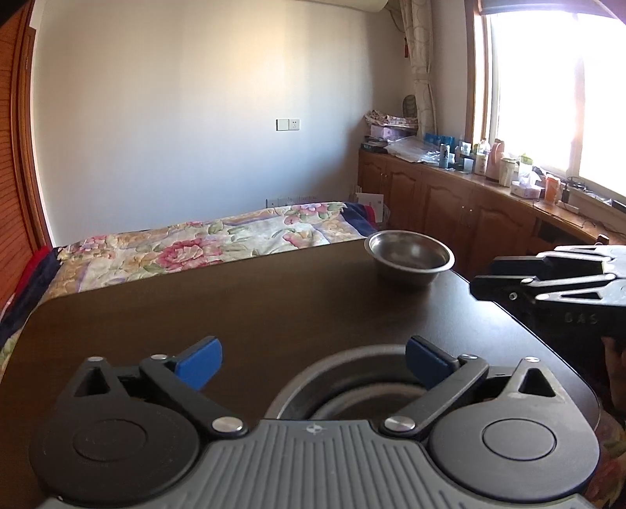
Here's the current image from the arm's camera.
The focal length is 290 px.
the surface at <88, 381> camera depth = 7.0 cm.
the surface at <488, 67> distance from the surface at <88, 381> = 217.6 cm.
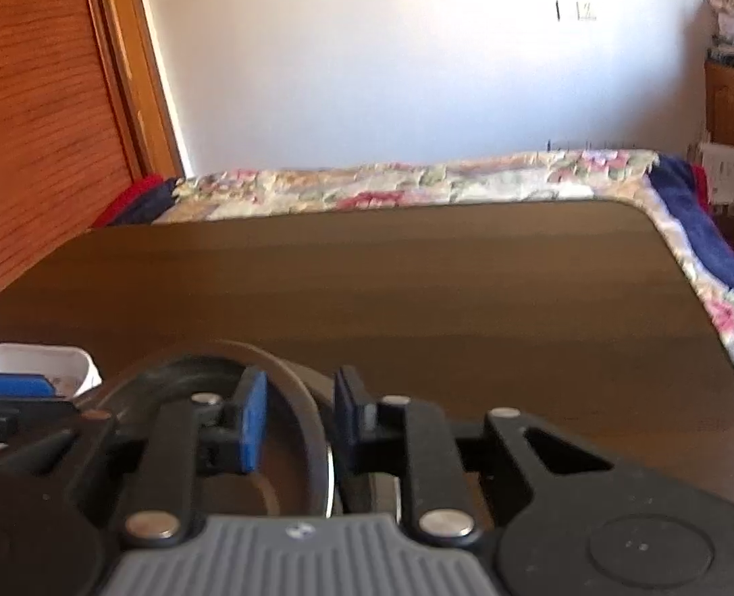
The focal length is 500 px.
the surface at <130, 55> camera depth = 191.6 cm.
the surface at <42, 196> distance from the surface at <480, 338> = 113.9 cm.
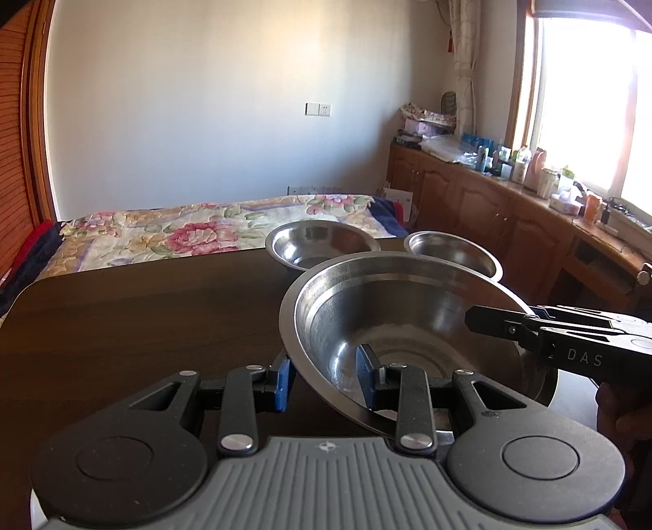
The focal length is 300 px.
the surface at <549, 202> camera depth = 111.3 cm.
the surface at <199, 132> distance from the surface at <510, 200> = 179.0 cm.
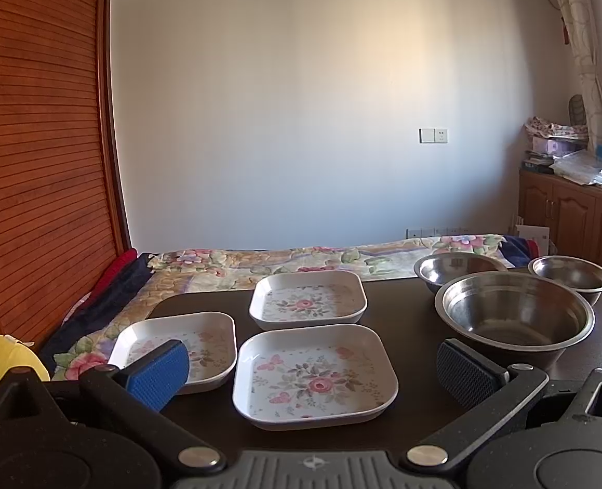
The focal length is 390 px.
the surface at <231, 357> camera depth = 40.2 cm.
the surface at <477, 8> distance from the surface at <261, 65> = 134.3 cm.
